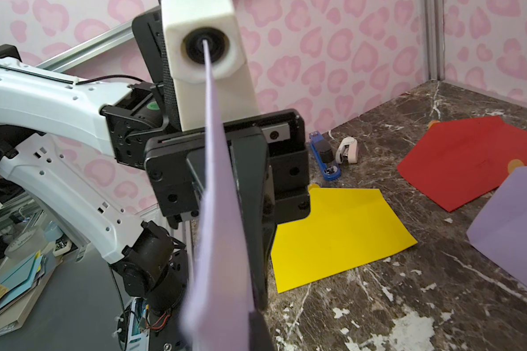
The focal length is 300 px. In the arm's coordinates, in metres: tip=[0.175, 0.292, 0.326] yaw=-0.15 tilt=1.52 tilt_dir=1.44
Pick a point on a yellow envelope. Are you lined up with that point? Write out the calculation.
Yellow envelope: at (351, 232)
Where the gripper would land, going straight down: below the picture
Gap right in the picture ≈ 0.083 m
Gap up in the picture ≈ 0.323 m
Picture right, in the arm's axes = (cos(yaw), sin(yaw)) = (cos(-0.15), sin(-0.15)) = (0.989, -0.149)
Picture up, in the arm's axes = (-sin(yaw), cos(yaw)) = (0.149, 0.989)
Move = gap right × picture right + gap up × picture up = 0.083 × (0.989, -0.149) + 0.323 × (0.149, 0.989) = (0.130, 0.307) m
New position = tip + move = (0.175, 0.292) + (0.130, 0.307) = (0.305, 0.599) m
Length of the move = √(0.130² + 0.307²) = 0.333 m
Lined up (within 0.02 m)? 0.333 ≥ 0.02, so no
